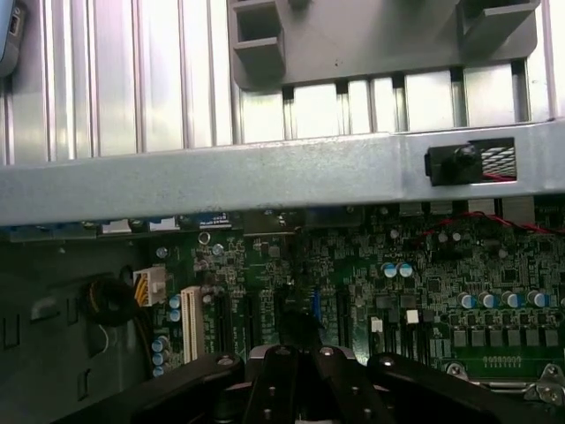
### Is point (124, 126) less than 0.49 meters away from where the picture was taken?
Yes.

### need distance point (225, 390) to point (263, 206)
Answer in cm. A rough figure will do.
5 centimeters.

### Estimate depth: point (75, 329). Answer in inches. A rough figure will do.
7 inches.

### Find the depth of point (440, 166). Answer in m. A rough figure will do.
0.08 meters.

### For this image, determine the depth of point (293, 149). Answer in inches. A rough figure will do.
3 inches.

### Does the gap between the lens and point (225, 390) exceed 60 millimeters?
Yes.

